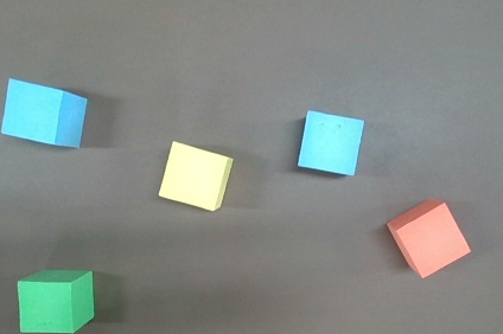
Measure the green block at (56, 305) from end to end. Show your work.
True span ≈ 7.3 cm
Edges: (56, 270), (56, 332)
Span in the image = 332 - 270 = 62 px
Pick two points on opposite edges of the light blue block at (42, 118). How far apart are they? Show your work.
True span ≈ 5.8 cm
Edges: (38, 141), (49, 88)
Span in the image = sqrt((49 - 38)^2 + (141 - 88)^2) = 54 px
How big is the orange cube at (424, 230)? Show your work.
True span ≈ 7.1 cm
Edges: (413, 209), (445, 266)
Span in the image = sqrt((445 - 413)^2 + (266 - 209)^2) = 65 px
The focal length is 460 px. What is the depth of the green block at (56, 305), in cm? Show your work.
Distance from the camera = focal length * true span / span in the image = 460 * 7.3 / 62 = 54.2 cm
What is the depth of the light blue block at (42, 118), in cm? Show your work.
Distance from the camera = focal length * true span / span in the image = 460 * 5.8 / 54 = 49.4 cm
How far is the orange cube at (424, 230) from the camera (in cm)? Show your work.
Distance from the camera = focal length * true span / span in the image = 460 * 7.1 / 65 = 50.2 cm
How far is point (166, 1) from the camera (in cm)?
52.5
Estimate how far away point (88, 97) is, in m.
0.540
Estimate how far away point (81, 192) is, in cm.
55.5
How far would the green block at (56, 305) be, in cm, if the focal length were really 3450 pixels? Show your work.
Distance from the camera = focal length * true span / span in the image = 3450 * 7.3 / 62 = 406.2 cm
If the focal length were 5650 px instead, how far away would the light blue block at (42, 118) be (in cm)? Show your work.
Distance from the camera = focal length * true span / span in the image = 5650 * 5.8 / 54 = 606.9 cm
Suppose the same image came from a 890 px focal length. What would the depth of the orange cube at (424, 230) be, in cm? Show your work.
Distance from the camera = focal length * true span / span in the image = 890 * 7.1 / 65 = 97.2 cm
